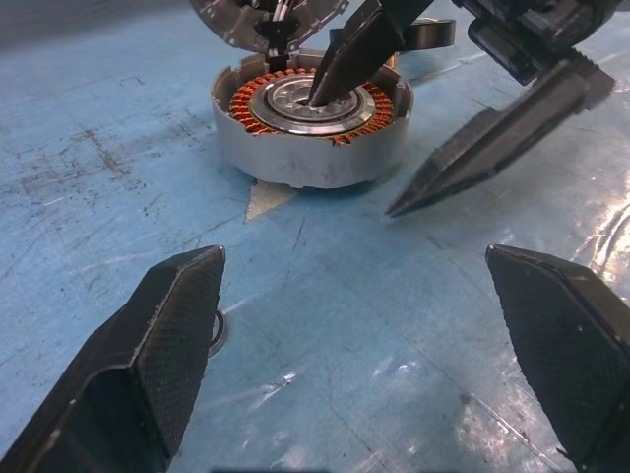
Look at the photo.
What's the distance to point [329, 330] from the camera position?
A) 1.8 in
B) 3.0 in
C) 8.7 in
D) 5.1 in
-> D
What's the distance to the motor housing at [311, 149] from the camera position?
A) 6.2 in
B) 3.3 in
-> A
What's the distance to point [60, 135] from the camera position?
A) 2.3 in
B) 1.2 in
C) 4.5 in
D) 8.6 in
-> D
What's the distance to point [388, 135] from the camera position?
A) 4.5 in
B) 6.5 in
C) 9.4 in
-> B
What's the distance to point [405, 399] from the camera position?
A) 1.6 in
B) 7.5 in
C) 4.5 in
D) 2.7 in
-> C
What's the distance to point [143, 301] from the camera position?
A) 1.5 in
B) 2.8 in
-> B
